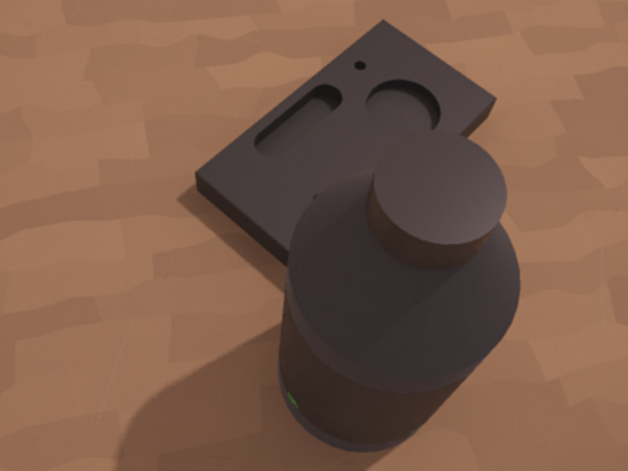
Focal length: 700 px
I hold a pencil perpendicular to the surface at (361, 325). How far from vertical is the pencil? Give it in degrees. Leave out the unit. 55
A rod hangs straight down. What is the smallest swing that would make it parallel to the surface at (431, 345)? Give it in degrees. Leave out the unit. 35
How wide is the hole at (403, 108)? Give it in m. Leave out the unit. 0.03
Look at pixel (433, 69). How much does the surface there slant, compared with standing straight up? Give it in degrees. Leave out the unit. 90
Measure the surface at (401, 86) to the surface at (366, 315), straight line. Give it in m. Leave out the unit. 0.18
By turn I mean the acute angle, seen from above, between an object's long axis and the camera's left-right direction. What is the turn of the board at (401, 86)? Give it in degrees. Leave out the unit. 48
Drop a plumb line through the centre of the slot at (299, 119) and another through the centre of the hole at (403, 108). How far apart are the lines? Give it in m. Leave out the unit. 0.05
